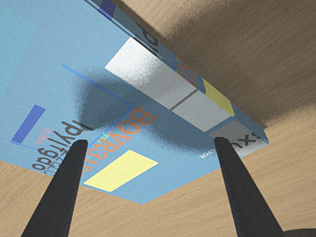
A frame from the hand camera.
closer to camera: the surface at (109, 127) or the surface at (262, 130)?
surface at (109, 127)

closer to camera: the book @ (102, 98) or the surface at (279, 185)?
book @ (102, 98)

closer to camera: the surface at (293, 44) or the surface at (170, 165)?
surface at (293, 44)

closer to camera: the surface at (112, 34) or the surface at (134, 130)?
surface at (112, 34)

What is the true 3D distance from the book @ (102, 98) to the surface at (170, 165), in cm? Leave out the unit.
7.2

